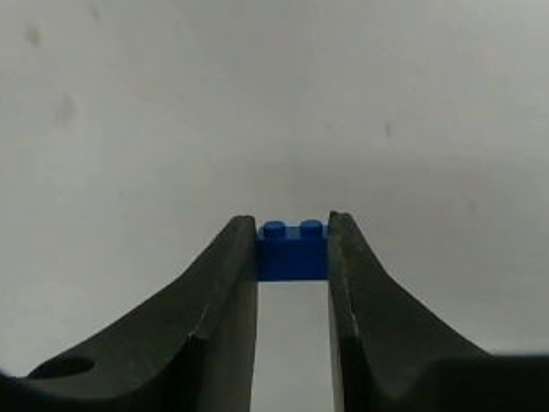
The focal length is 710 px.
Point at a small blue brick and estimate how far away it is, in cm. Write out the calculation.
Pixel: (289, 250)
Edge pixels: (292, 227), (292, 280)
Size in pixels = 280 - 227 = 53 px
Real size ≈ 1.1 cm
Distance = focal length × real size / size in pixels = 710 × 1.1 / 53 = 14.7 cm
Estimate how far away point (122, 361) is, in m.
0.075
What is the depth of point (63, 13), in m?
0.234
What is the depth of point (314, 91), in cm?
21.6
